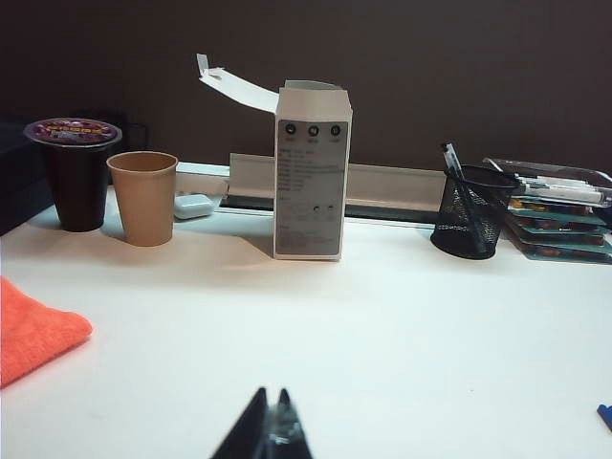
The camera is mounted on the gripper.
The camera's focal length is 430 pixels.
Along the depth axis, point (407, 197) lies beyond point (335, 128) by 28.3 centimetres.
Measured from the camera, point (159, 320) is 38.4 centimetres away.
Seen from the camera, point (349, 221) lies at a depth of 62.1 centimetres.
Of point (58, 135) and point (445, 169), the more remote from the camera is point (445, 169).
Point (291, 194) lies at roughly 46.8 centimetres from the camera.
The distance of point (349, 221) from point (291, 194) is about 17.3 centimetres.
Measured in 3D, the distance from point (159, 320) to point (335, 128) is 24.7 centimetres.
